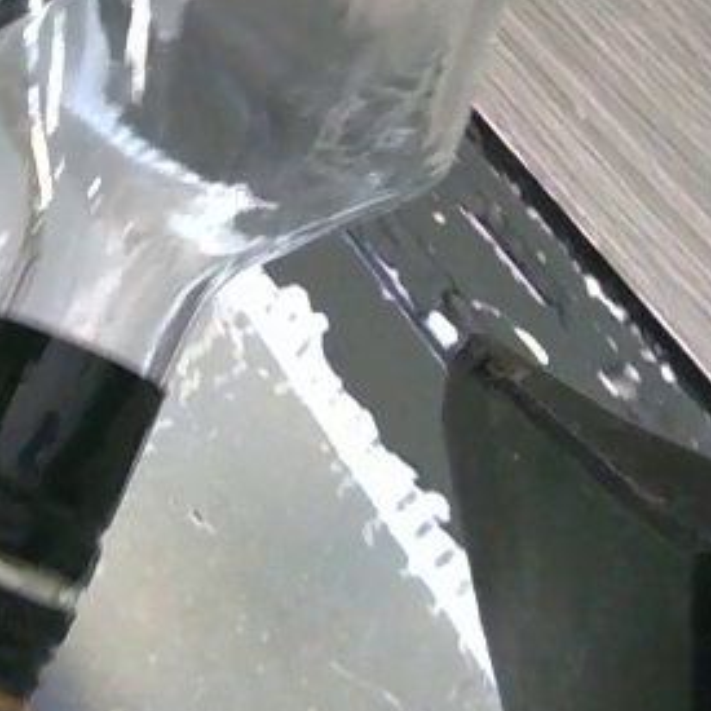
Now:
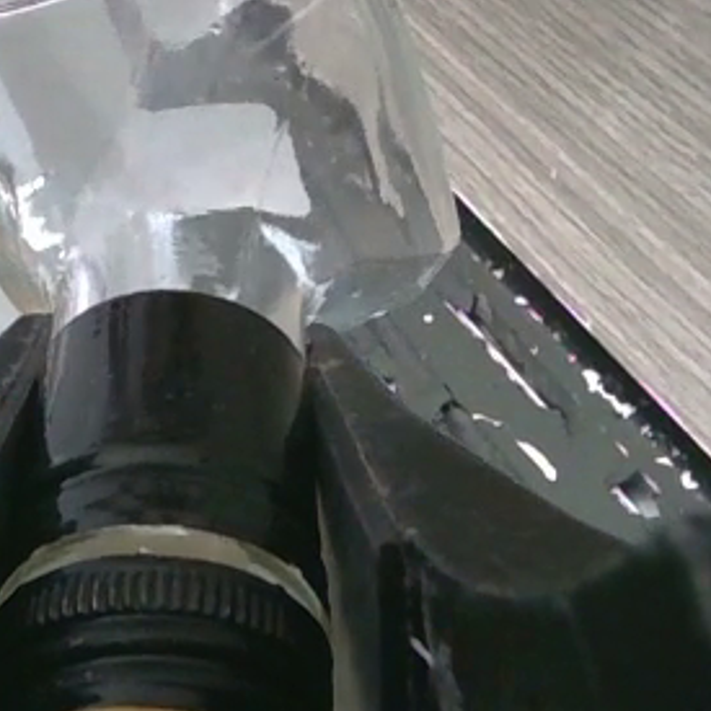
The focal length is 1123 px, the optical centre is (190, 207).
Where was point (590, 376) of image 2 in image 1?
[591, 283]
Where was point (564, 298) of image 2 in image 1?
[576, 218]
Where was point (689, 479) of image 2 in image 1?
[668, 372]
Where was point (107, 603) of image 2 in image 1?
on the gripper
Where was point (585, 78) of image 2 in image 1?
[624, 37]
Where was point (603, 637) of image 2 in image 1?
on the gripper
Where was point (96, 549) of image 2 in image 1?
moved
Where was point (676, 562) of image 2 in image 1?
on the gripper
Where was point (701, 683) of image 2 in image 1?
on the gripper
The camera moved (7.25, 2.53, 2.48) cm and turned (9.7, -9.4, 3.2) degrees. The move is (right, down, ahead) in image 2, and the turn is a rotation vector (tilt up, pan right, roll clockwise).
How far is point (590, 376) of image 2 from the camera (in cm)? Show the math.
In image 1: (591, 283)
Lens distortion: small
Without the rotation = (591, 283) rotated by (-9.7, 9.4, -3.2) degrees = (838, 462)
Disparity in x = 838 − 590 = 248 px
Pixels from centre = 838 − 190 = 648 px
Depth = (focal length × move right − pixels from centre × move ahead) / disparity = (1123 × 7.25 − 648 × 2.48) / 248 = (8141.75 − 1607.04) / 248 = 6534.71 / 248 = 26.3 cm
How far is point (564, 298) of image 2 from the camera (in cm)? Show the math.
In image 1: (576, 218)
Lens distortion: small
Without the rotation = (576, 218) rotated by (-9.7, 9.4, -3.2) degrees = (810, 390)
Disparity in x = 810 − 564 = 246 px
Pixels from centre = 810 − 190 = 620 px
Depth = (focal length × move right − pixels from centre × move ahead) / disparity = (1123 × 7.25 − 620 × 2.48) / 246 = (8141.75 − 1537.6) / 246 = 6604.15 / 246 = 26.8 cm
